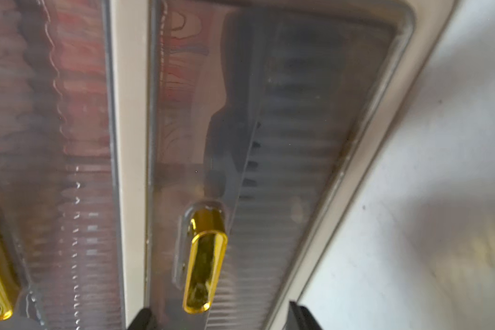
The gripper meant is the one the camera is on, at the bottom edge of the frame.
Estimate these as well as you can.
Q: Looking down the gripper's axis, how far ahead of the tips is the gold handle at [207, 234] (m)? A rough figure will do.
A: 0.02
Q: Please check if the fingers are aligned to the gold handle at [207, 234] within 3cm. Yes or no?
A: Yes.
